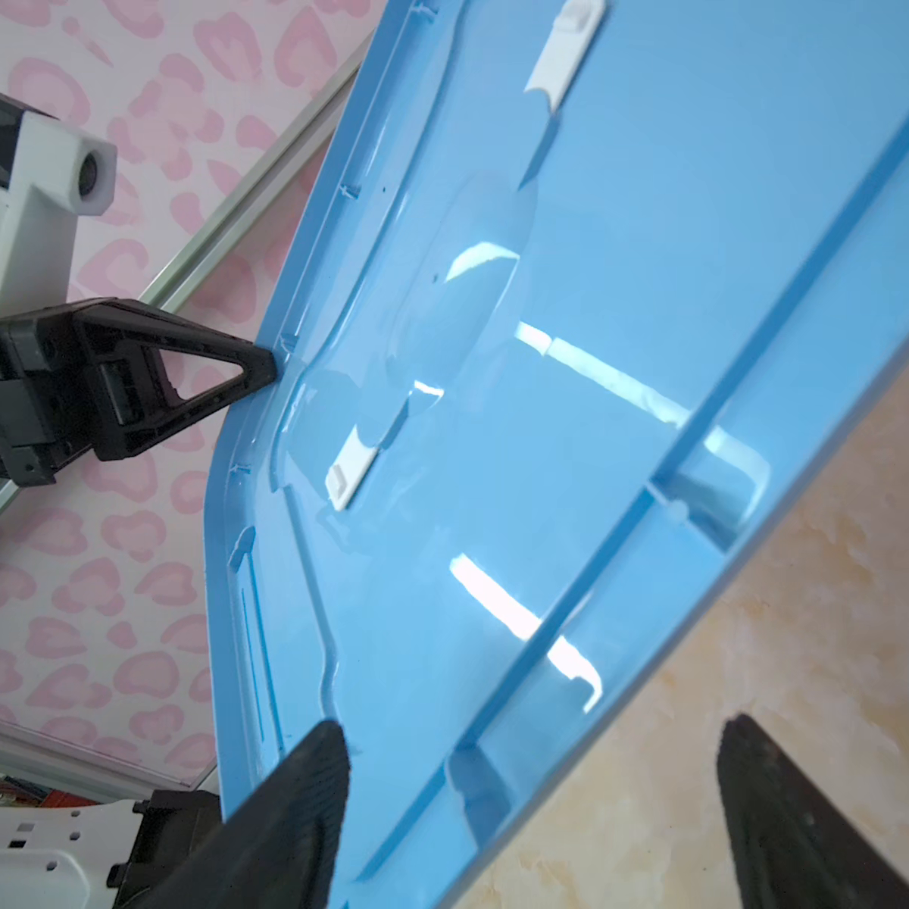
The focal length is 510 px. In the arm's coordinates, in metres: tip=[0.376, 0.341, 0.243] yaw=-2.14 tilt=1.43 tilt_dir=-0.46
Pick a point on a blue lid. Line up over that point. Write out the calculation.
Blue lid: pixel (600, 307)
Spot straight below the gripper: (521, 747)
Error right in the image ≈ 0.050 m
Error up in the image ≈ 0.058 m
Image right, in the arm's axes = (cos(yaw), sin(yaw)) = (cos(-2.14), sin(-2.14)) = (-0.539, -0.842)
Image up, in the arm's axes = (-sin(yaw), cos(yaw)) = (0.842, -0.539)
Move = error right × image right + error up × image up = 0.050 × (-0.539, -0.842) + 0.058 × (0.842, -0.539) = (0.022, -0.073) m
Target = tip + move = (0.376, 0.341) + (0.022, -0.073) = (0.398, 0.268) m
Length of the move = √(0.022² + (-0.073)²) = 0.076 m
Lined up already (within 0.02 m)? 0.076 ≥ 0.02, so no
